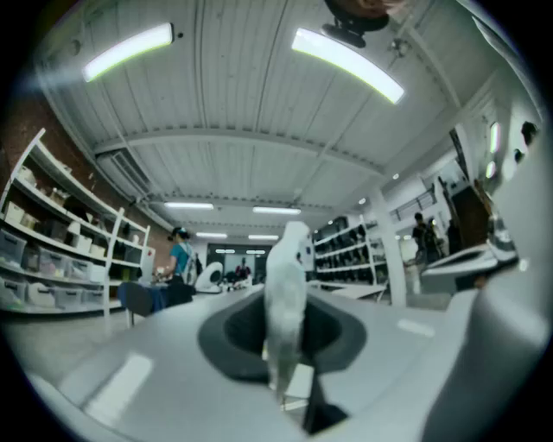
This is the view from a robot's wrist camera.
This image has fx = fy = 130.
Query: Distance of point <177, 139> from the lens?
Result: Measured from the camera, point <177, 139> is 1.35 m away.
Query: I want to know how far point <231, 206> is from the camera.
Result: The camera is separated from point <231, 206> by 3.20 m.
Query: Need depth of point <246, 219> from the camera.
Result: The camera sees point <246, 219> at a depth of 4.54 m.
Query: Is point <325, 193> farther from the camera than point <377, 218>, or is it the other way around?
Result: Between point <377, 218> and point <325, 193>, the one that lies farther from the camera is point <325, 193>.
